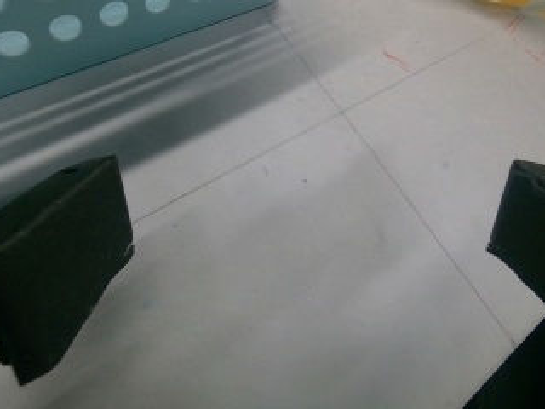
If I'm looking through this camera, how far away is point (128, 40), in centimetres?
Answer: Roughly 13.1 cm.
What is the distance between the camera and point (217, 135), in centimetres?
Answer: 13.5 cm.
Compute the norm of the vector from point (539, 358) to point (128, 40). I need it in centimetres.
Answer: roughly 17.8 cm
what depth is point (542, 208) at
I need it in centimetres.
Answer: I'd say 7.1 cm.
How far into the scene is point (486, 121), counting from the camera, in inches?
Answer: Somewhere near 6.4 in.
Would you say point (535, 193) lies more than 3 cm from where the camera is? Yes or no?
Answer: yes
